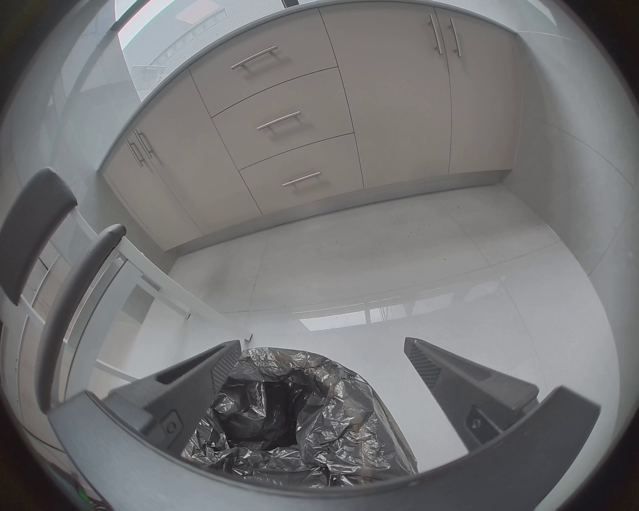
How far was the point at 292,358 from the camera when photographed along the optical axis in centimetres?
17.2

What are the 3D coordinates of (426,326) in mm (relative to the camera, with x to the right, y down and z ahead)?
(262, 173, 363)

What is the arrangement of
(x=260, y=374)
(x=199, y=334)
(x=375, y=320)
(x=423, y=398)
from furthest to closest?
(x=199, y=334) > (x=375, y=320) > (x=423, y=398) > (x=260, y=374)

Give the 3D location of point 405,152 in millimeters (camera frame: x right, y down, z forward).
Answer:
(318, -381, 536)

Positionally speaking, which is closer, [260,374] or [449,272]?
[260,374]

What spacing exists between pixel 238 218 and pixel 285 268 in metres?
0.356

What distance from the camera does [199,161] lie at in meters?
0.538

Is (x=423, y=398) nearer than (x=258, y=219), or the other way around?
(x=423, y=398)

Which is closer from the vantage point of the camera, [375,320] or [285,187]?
[375,320]

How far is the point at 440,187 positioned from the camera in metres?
0.682

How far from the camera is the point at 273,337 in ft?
1.511

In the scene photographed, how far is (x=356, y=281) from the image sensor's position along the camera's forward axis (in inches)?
20.28

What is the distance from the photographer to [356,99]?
0.416m

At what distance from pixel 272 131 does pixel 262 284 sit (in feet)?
1.783

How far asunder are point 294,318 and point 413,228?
0.526 m

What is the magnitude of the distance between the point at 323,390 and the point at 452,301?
415mm

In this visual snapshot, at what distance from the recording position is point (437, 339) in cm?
33.3

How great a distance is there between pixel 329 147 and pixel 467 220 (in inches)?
23.39

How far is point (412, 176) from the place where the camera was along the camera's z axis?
1.980ft

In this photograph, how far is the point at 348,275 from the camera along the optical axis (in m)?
0.538

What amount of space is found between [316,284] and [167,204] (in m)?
0.824

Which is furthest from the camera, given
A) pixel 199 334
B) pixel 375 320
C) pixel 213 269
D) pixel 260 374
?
pixel 213 269

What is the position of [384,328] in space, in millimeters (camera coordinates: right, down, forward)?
(163, 182, 396)
